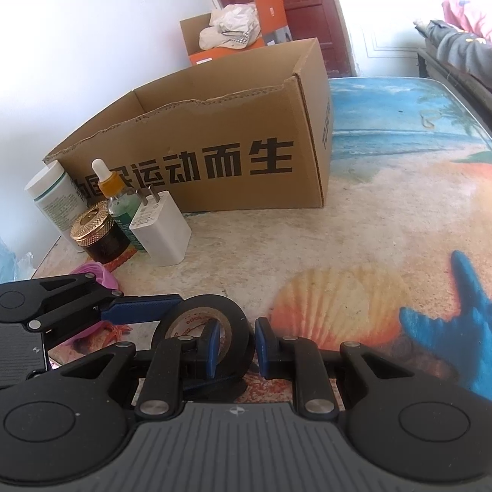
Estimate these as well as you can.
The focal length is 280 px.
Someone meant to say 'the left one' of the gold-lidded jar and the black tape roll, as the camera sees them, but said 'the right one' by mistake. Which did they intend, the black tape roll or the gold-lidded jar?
the gold-lidded jar
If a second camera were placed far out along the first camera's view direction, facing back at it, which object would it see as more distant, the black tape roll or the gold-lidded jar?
the black tape roll
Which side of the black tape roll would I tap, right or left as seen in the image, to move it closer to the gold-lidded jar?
right
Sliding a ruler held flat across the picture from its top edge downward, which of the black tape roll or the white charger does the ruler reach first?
the white charger
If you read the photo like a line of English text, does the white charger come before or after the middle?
before
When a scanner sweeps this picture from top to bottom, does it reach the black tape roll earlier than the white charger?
no
